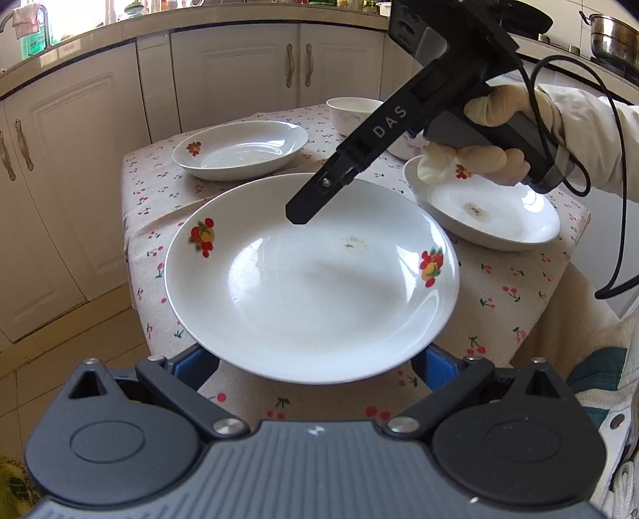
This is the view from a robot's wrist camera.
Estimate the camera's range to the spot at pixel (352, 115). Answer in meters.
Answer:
~0.39 m.
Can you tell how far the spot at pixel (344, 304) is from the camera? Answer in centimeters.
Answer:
~17 cm.
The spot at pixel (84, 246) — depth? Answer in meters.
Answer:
~0.66 m.
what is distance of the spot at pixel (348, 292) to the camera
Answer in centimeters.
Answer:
~18 cm.
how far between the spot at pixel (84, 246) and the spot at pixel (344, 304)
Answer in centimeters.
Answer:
~84 cm.
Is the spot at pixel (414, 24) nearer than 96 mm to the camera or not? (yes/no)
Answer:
No.
